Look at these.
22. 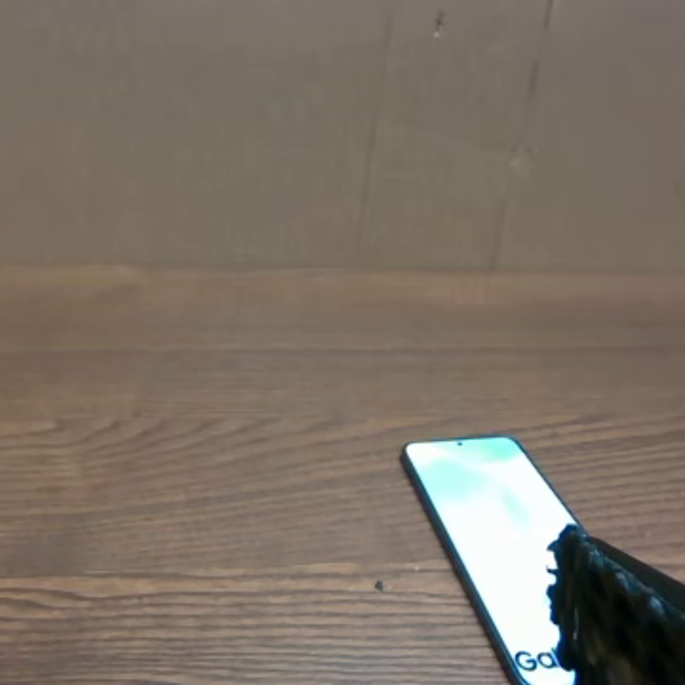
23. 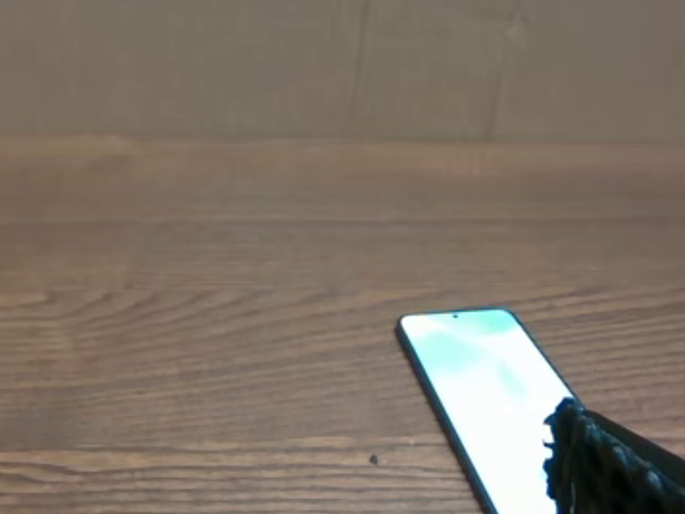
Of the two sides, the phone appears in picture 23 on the right.
